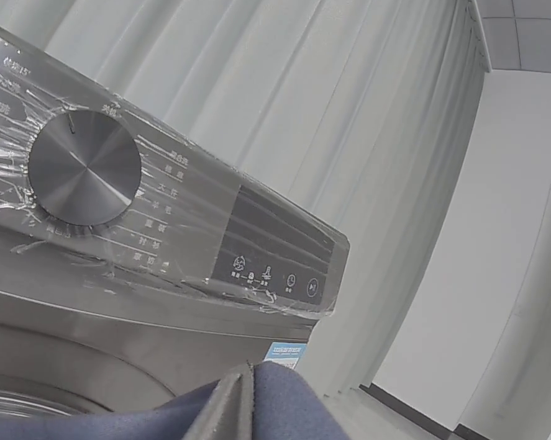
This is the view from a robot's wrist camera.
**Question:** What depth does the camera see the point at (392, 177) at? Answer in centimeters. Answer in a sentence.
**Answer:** It's 161.4cm away.

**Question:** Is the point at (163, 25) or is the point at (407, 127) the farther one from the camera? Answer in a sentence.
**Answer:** That's the point at (407, 127).

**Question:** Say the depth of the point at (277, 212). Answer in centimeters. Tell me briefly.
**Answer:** Depth: 27.6cm.

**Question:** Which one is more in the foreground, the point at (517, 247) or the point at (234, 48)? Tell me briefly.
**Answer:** Should be the point at (234, 48).

